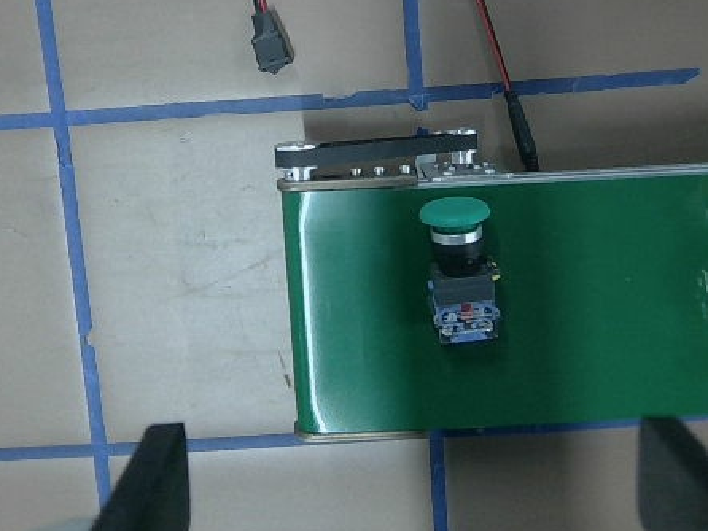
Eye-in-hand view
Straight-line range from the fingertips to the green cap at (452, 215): 26.1 centimeters.
